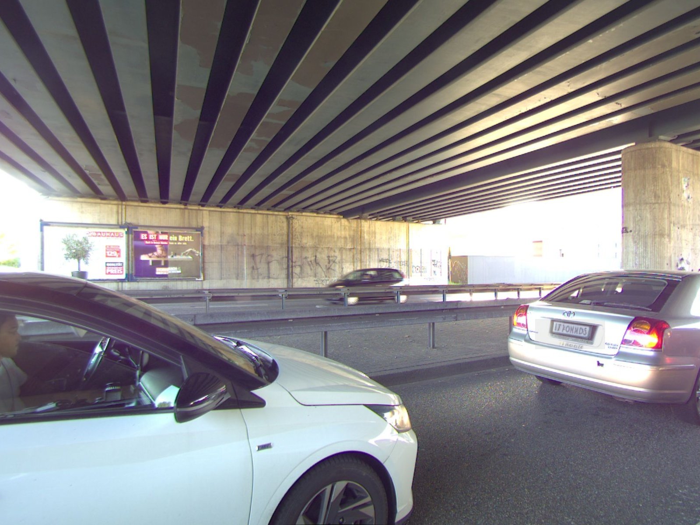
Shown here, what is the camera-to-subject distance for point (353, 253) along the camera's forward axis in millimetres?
30060

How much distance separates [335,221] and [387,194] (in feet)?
13.3

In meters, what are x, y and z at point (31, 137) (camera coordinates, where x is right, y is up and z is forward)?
(-9.56, 3.61, 12.72)

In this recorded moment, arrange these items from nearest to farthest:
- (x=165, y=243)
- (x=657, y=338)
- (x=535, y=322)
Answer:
(x=657, y=338) < (x=535, y=322) < (x=165, y=243)

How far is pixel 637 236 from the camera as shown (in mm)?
12497

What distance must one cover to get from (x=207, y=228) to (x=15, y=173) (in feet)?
30.6

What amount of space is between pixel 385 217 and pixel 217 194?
1307 centimetres

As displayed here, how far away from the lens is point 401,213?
33802 millimetres

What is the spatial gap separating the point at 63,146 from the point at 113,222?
8.82 metres

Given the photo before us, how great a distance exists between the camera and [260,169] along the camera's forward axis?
17.1m

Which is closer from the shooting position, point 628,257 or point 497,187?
point 628,257

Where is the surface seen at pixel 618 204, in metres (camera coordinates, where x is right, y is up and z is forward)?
(7.99, 1.65, 13.04)

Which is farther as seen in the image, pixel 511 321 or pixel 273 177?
pixel 273 177

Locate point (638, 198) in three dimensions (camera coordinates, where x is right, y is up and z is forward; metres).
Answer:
(8.19, 1.73, 12.47)

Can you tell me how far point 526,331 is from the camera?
495 centimetres

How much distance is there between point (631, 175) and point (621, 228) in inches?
58.1

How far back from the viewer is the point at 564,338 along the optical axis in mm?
4465

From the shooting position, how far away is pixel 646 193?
40.6 ft

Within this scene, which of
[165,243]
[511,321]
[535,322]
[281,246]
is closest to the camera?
[535,322]

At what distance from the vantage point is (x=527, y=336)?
4825 millimetres

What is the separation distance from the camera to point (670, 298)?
4.28m

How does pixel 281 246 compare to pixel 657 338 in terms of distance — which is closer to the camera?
pixel 657 338

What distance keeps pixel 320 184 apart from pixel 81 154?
32.0ft
